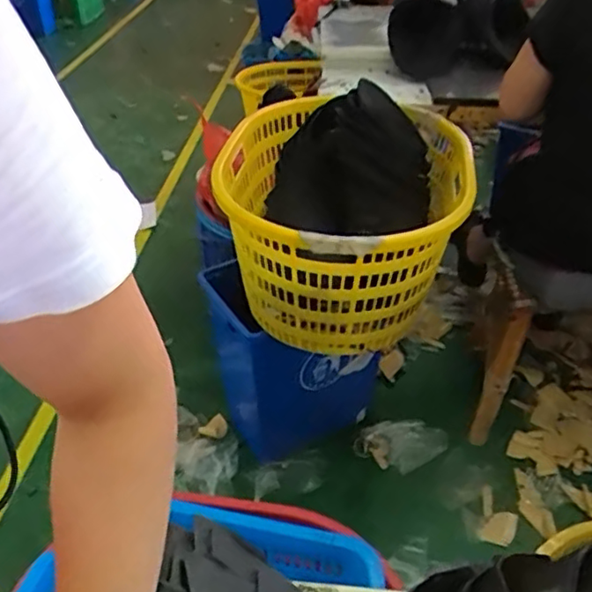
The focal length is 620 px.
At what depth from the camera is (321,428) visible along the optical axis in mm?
1546

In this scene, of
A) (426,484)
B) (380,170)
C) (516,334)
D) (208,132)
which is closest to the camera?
(380,170)

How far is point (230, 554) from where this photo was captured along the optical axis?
1.642 feet

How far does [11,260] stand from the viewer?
0.23 metres

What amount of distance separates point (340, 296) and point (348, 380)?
1.589 ft

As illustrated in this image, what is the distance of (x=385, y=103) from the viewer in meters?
1.41

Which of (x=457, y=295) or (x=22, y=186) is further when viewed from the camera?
(x=457, y=295)

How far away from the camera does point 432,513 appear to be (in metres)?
1.37

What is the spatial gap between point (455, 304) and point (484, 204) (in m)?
0.66

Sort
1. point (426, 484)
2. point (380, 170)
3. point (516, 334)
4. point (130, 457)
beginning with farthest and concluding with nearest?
1. point (426, 484)
2. point (516, 334)
3. point (380, 170)
4. point (130, 457)

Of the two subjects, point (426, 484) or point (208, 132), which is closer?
point (426, 484)

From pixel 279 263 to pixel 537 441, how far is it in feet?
2.89

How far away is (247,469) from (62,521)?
1158 mm

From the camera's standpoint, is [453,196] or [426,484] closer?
[453,196]

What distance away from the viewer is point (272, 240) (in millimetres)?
1000

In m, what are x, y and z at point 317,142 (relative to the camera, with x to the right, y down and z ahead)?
(0.048, -0.344, 1.389)

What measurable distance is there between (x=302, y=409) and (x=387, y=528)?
1.040ft

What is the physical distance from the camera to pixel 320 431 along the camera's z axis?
1.55 m

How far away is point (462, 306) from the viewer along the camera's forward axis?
1934 mm

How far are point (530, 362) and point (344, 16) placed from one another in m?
1.14

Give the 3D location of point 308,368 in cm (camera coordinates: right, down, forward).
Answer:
(2.8, 15.9, 135.8)

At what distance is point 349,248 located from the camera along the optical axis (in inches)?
37.27

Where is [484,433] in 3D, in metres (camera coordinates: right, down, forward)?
(0.479, 0.350, 1.573)
